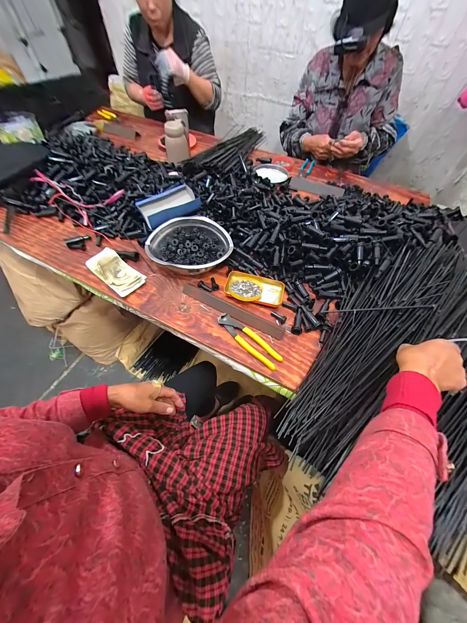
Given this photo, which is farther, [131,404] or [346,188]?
[346,188]

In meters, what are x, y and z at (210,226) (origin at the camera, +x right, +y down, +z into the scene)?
(-0.064, -0.240, 0.639)

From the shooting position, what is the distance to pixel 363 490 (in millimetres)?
216

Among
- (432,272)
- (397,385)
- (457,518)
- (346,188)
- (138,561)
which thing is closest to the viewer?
(138,561)

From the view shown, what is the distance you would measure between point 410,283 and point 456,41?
1668mm

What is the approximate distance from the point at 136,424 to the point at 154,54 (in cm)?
167.1

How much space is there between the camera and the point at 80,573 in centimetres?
15.6

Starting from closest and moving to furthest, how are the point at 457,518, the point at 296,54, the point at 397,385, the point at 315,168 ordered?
the point at 397,385
the point at 457,518
the point at 315,168
the point at 296,54

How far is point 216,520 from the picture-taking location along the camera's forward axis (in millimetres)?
439

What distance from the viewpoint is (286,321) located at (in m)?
0.546

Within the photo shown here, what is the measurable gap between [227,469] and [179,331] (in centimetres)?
33.0

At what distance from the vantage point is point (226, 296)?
1.866 feet

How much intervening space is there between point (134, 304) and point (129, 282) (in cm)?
6.5

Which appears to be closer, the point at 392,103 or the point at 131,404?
the point at 131,404

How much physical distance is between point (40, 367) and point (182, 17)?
191.3 cm

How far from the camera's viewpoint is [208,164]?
0.811m

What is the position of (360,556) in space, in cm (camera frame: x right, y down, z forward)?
(9.7, 18.6, 17.1)

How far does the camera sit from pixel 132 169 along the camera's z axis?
0.819 metres

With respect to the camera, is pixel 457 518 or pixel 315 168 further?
pixel 315 168

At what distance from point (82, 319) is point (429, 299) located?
1.235 meters

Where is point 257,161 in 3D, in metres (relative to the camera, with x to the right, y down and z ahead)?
(0.102, -0.648, 0.976)

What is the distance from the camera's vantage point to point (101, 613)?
0.129m

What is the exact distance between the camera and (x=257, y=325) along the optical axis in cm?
53.0
